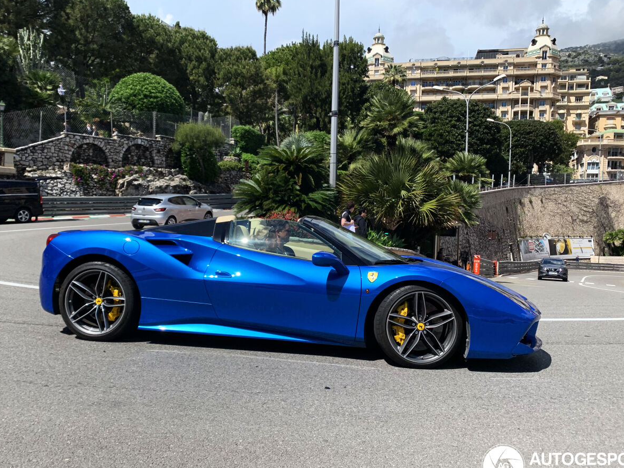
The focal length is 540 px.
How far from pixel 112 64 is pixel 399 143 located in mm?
45102

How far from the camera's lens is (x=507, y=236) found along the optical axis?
53.5 m

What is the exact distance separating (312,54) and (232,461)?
187 ft

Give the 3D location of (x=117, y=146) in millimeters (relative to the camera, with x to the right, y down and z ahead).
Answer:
(-13153, -5898, 36705)

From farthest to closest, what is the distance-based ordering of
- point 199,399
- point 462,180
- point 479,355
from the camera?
point 462,180 > point 479,355 > point 199,399

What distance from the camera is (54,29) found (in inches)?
1991

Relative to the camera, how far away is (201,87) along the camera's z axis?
57.4 m

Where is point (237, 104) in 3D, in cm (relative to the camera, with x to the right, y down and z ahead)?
(-719, -1258, 5287)

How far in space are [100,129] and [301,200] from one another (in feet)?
95.4

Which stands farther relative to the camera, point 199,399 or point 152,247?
point 152,247

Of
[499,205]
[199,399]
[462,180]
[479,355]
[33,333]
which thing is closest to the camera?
[199,399]

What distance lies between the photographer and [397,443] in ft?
10.1

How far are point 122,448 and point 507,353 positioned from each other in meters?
3.01

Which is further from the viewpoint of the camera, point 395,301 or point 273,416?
point 395,301

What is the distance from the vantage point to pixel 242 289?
4676 mm

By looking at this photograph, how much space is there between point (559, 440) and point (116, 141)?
37.4m

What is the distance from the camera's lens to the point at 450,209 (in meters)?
13.4

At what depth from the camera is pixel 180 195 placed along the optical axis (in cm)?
2318

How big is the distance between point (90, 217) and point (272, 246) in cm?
2610

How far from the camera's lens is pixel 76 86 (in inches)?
1464

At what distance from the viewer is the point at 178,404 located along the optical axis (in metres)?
3.57

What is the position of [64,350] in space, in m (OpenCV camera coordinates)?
(-2.14, 1.01, 4.68)
